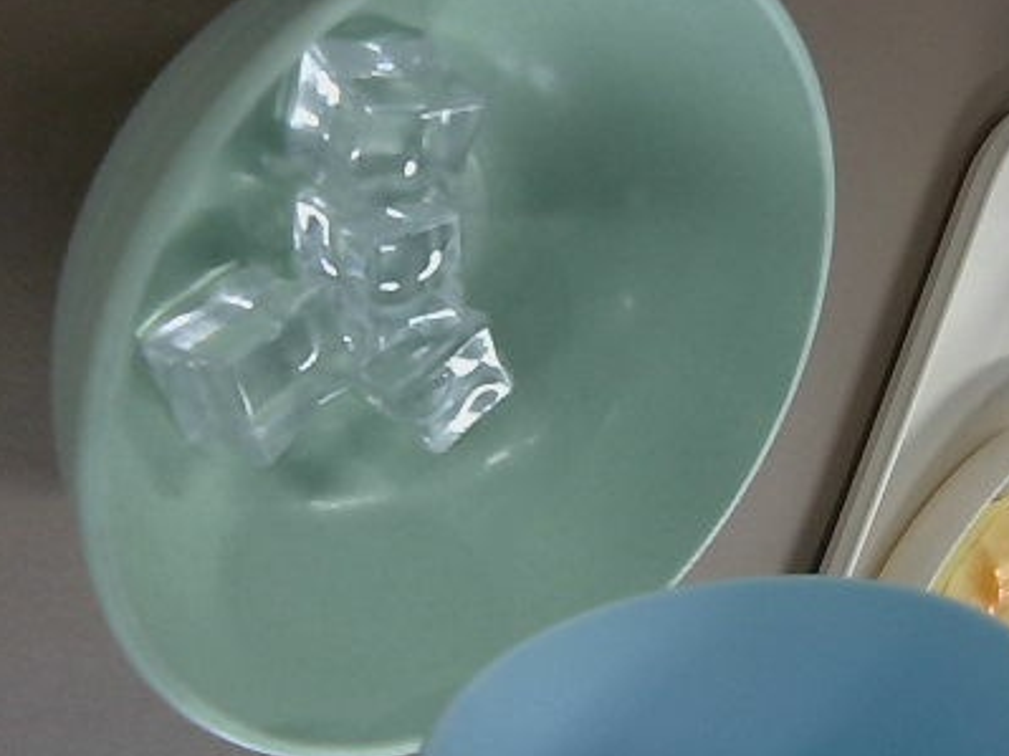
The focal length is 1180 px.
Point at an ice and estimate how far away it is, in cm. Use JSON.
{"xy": [246, 352], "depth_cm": 19.9}
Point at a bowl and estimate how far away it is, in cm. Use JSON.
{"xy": [307, 600], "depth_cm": 20.5}
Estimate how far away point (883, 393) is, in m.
0.381
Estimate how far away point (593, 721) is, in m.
0.154
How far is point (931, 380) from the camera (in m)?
0.395
